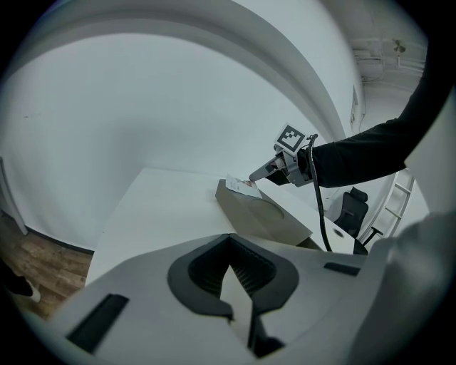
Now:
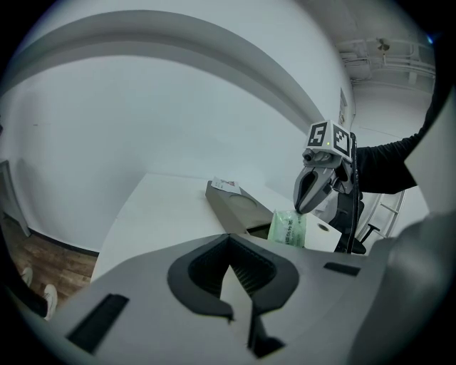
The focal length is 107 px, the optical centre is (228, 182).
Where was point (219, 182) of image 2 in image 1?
[234, 182]
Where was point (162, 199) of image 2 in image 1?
[162, 202]
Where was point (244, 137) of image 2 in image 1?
[257, 128]
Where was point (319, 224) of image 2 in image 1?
[334, 230]
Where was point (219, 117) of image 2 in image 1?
[230, 104]
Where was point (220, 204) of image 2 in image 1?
[240, 212]
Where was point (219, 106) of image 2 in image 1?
[231, 91]
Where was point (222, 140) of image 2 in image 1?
[233, 131]
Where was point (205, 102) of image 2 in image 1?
[215, 85]
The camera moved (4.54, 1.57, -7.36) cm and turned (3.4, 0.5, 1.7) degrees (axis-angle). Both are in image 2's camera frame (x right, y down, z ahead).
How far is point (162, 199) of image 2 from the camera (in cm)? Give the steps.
Match in image 1: (162, 202)
Lens distortion: too large to triangulate
Depth ≈ 31.1 cm
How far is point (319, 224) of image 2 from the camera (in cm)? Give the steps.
Match in image 1: (334, 230)
Lens distortion: too large to triangulate
Depth ≈ 40.6 cm
